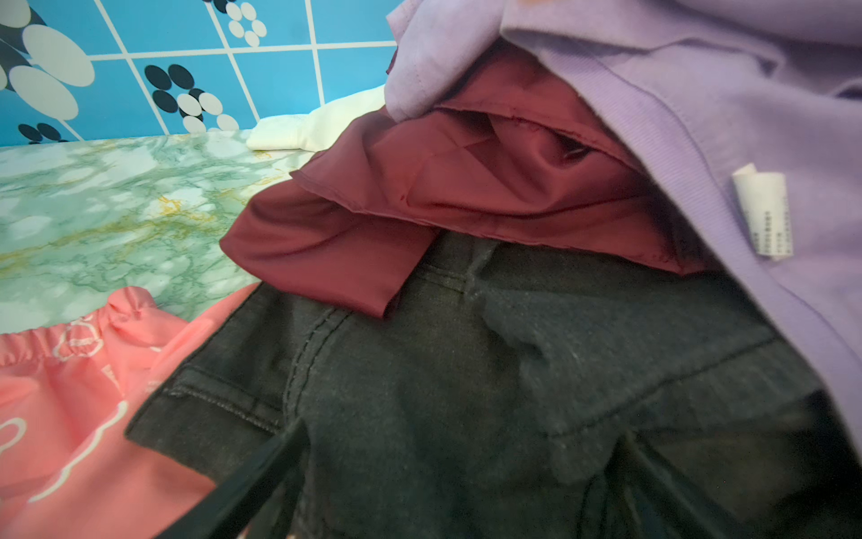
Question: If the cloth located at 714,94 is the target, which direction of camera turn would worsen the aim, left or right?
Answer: Left.

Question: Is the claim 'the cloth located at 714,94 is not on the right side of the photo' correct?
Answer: No.

